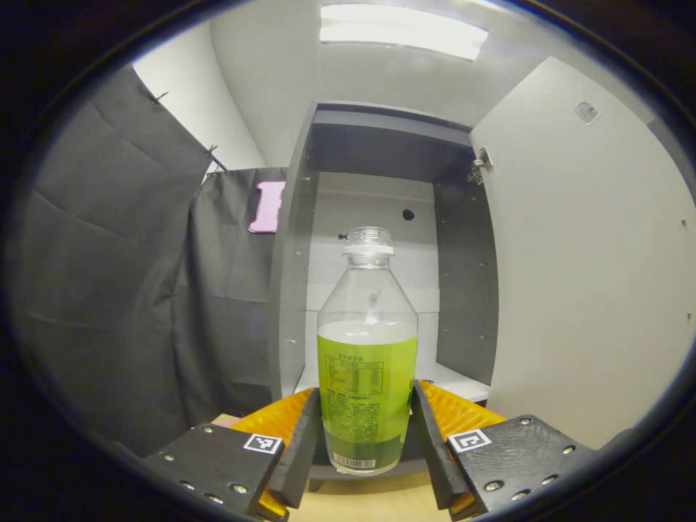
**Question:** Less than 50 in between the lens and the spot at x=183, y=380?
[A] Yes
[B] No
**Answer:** A

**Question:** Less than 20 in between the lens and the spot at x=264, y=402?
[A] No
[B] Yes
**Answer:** A

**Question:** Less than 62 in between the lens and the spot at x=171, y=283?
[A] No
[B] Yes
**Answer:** B

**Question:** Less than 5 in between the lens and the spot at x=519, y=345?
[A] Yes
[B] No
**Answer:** B

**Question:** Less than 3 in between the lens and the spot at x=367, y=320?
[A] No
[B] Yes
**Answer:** A

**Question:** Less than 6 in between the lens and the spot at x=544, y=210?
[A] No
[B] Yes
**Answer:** A

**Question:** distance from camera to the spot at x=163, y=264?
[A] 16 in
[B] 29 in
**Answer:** B

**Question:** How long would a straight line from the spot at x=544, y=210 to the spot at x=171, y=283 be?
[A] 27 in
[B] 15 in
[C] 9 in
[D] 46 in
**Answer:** D

